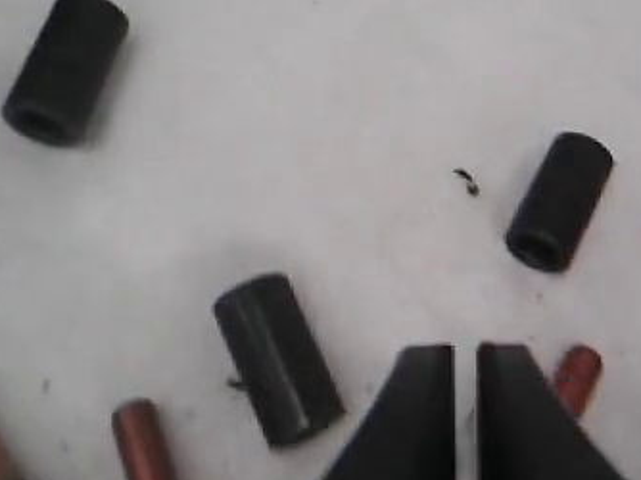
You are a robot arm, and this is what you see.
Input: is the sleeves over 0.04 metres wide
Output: No
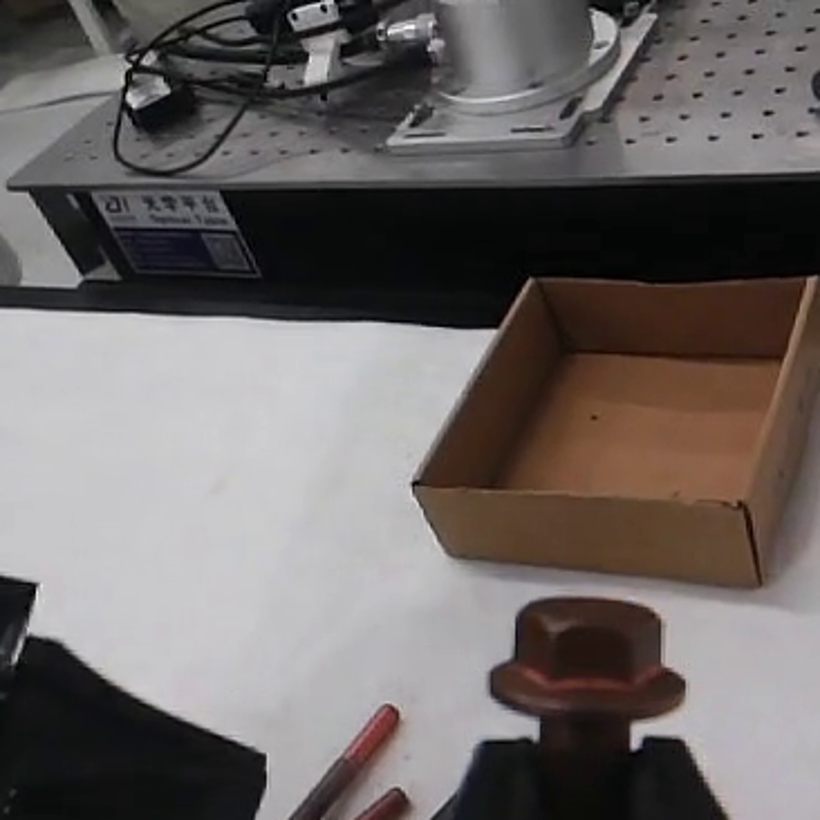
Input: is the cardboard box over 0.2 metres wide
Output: No
